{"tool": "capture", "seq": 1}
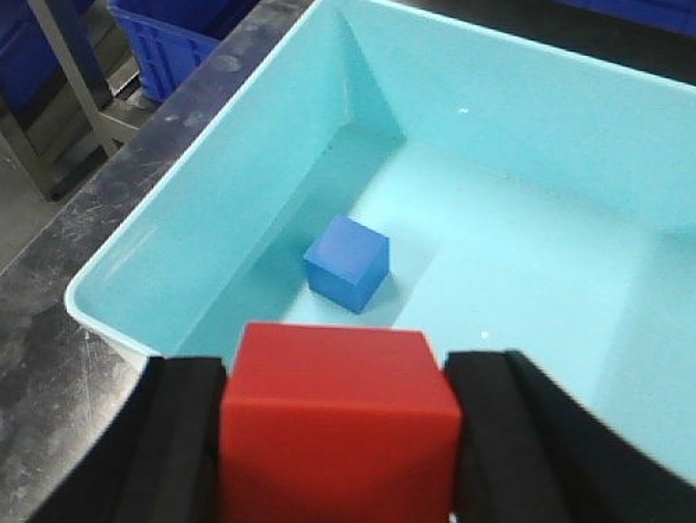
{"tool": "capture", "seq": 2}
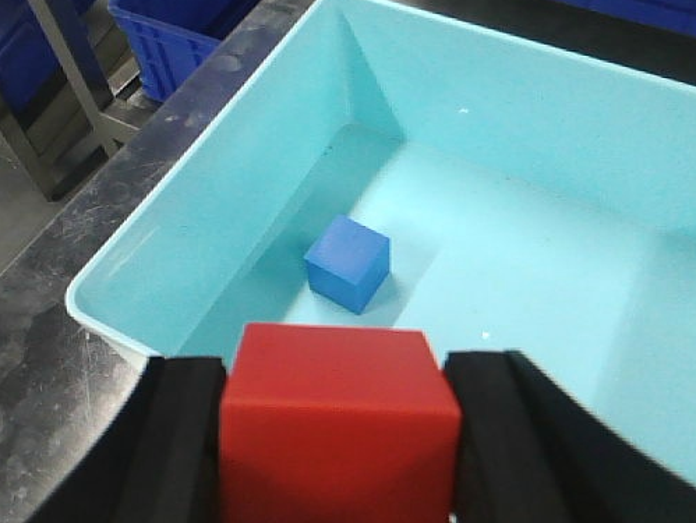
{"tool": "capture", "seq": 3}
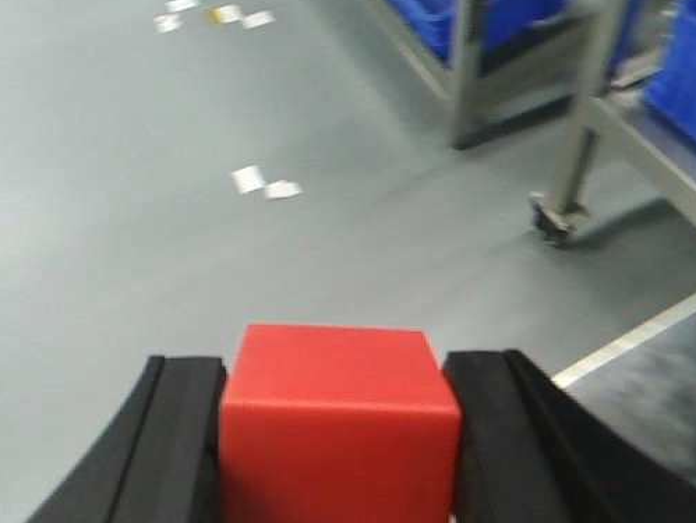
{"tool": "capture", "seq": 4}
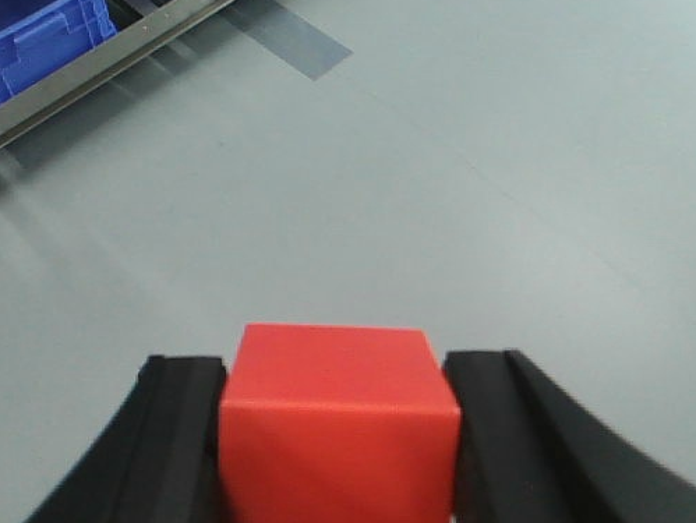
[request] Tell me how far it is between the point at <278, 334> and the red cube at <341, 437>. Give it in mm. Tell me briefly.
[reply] Just about 31 mm.
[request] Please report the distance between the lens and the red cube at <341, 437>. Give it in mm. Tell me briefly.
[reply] 106 mm or so.
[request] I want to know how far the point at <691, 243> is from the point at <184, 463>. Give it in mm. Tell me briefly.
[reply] Roughly 1497 mm.
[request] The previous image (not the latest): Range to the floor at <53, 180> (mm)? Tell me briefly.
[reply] The camera is 1378 mm from the floor at <53, 180>.
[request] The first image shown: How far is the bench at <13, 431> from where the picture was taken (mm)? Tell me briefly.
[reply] It's roughly 363 mm from the lens.
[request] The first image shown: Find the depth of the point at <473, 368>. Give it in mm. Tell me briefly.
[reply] Maybe 106 mm.
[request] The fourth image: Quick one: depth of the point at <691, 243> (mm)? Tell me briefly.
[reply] That's 1414 mm.
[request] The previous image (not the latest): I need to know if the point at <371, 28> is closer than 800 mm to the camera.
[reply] No.
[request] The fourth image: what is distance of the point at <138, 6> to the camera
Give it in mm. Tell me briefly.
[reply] I'd say 1645 mm.
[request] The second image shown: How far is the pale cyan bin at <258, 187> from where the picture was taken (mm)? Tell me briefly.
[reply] It's 394 mm away.
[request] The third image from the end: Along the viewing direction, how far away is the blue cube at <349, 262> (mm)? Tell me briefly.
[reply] The depth is 364 mm.
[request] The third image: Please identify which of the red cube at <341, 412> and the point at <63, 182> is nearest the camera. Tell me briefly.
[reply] The closer one is the red cube at <341, 412>.
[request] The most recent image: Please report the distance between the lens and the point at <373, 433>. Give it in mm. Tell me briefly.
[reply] The point at <373, 433> sits about 106 mm away.
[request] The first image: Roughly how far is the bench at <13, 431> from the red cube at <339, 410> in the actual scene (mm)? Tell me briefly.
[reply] About 324 mm apart.
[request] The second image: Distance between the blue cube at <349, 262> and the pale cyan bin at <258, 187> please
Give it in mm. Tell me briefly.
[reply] That's roughly 74 mm.
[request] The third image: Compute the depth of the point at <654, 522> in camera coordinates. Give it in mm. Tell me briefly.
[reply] About 73 mm.
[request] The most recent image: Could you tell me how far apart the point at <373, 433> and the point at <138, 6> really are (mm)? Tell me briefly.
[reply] approx 1747 mm
